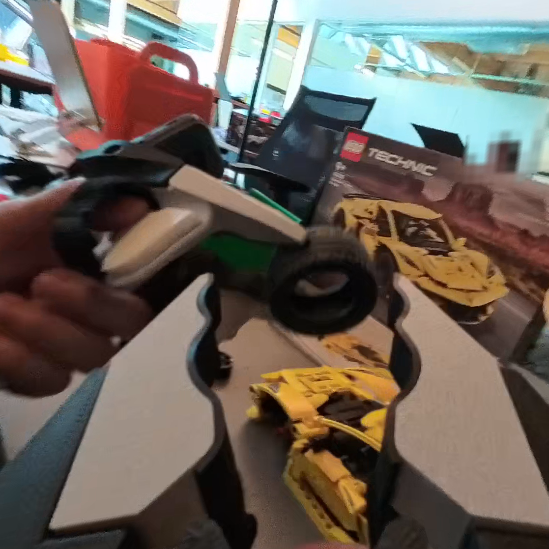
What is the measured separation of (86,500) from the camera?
0.063 meters

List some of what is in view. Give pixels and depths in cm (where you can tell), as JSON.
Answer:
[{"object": "tyre", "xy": [322, 291], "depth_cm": 15.7}, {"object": "yellow lego car", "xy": [327, 434], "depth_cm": 27.5}, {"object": "green bin", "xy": [241, 250]}, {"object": "grey table", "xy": [266, 505], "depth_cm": 25.4}, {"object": "red case", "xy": [138, 92], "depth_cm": 103.1}]

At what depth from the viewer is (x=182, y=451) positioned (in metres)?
0.070

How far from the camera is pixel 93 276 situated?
183mm

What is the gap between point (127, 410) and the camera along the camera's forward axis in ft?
0.263

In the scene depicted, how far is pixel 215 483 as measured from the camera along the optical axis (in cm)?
6.9

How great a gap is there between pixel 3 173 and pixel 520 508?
880 mm

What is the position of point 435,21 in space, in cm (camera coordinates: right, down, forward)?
(172.4, -262.1, 436.8)

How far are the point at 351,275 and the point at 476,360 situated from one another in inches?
2.65

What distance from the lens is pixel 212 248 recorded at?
0.696ft

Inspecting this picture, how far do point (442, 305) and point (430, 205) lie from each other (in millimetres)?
146

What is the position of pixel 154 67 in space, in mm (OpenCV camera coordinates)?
(-279, -483, 1043)

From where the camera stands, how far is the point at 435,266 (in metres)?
0.559

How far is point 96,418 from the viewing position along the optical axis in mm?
79

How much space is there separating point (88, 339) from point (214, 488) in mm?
134
